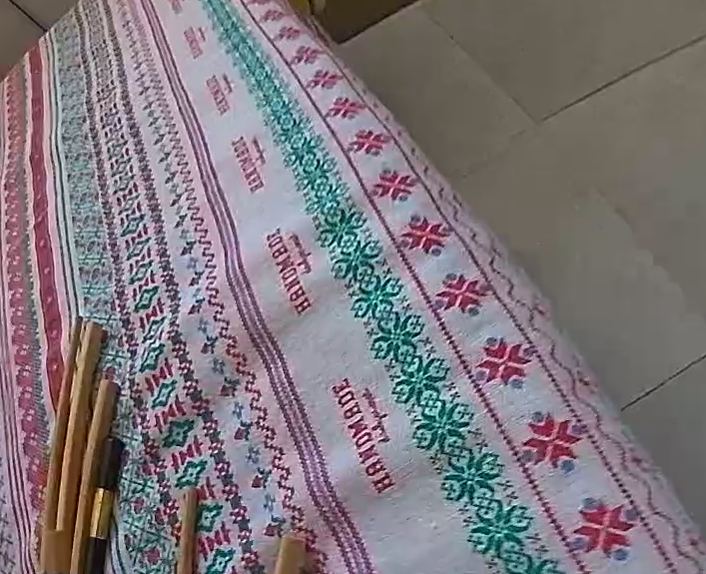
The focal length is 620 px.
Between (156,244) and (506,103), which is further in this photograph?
(506,103)

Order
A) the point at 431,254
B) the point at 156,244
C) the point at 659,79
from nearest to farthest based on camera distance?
the point at 431,254, the point at 156,244, the point at 659,79

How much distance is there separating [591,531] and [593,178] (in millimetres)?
467

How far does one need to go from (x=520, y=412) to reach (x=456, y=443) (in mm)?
20

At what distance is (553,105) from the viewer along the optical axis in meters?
0.60

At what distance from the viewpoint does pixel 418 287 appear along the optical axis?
0.650 feet

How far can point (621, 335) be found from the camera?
469 mm

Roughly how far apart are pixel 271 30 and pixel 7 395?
0.792 ft

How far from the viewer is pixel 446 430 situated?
0.17m

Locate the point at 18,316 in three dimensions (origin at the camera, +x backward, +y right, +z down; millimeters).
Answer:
(-324, -197, 7)

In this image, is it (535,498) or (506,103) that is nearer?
(535,498)

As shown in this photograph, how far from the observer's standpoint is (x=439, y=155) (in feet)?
2.09

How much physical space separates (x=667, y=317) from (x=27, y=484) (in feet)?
1.54

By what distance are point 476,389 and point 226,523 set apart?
0.10 metres

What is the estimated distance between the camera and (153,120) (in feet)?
1.09

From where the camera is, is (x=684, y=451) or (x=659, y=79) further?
(x=659, y=79)

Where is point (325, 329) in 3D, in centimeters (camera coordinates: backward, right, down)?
(-20.8, -0.9, 1.4)

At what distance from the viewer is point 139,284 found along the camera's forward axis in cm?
27.2

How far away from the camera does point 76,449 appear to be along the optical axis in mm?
244

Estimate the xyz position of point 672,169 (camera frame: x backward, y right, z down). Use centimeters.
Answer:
(-51.3, 28.8, -12.2)

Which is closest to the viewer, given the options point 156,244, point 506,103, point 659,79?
point 156,244

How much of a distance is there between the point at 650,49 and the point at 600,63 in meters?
0.06

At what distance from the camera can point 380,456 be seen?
0.581 feet
